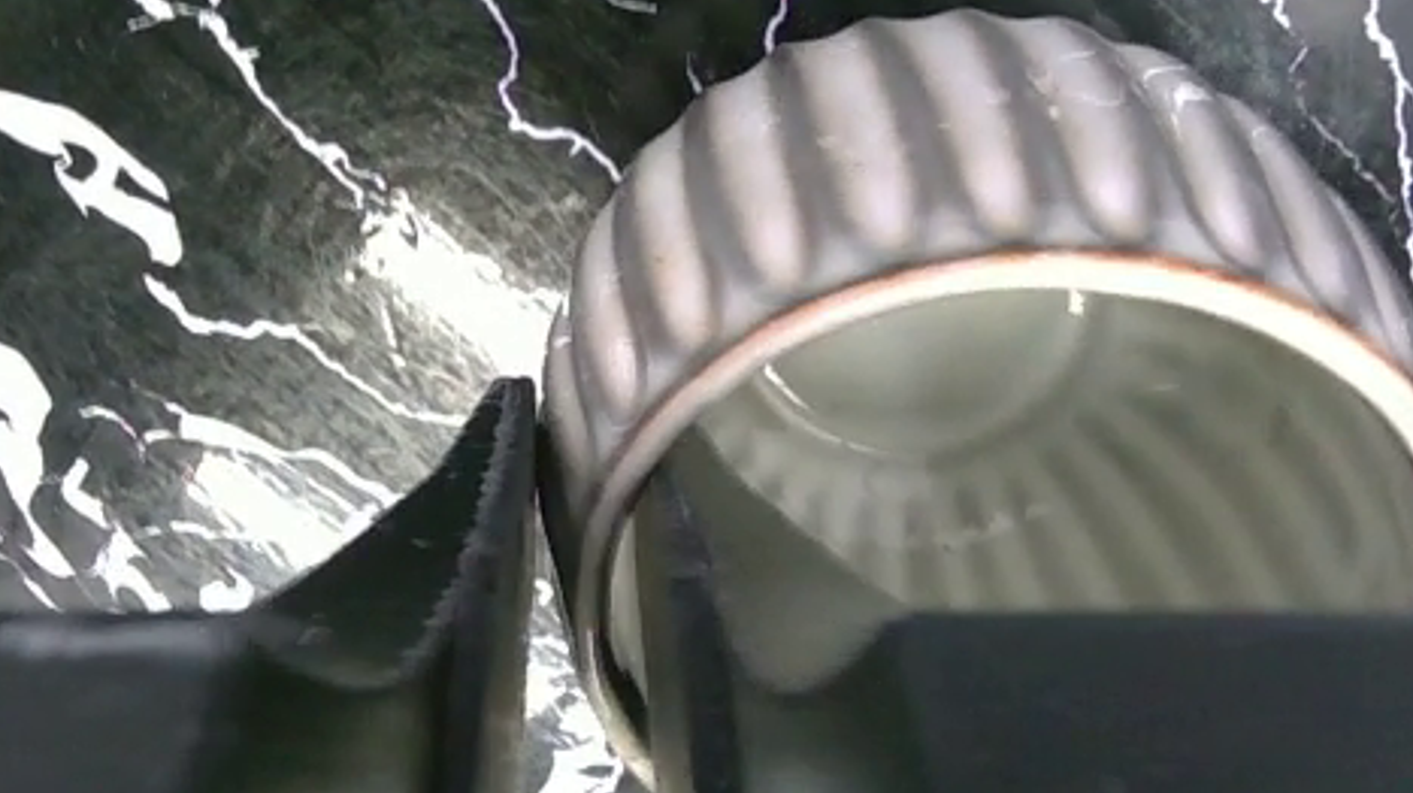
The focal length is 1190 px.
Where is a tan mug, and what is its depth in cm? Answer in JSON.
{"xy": [972, 261], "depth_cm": 9.9}
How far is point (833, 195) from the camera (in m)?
0.11
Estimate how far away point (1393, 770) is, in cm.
3.1
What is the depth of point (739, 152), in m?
0.12
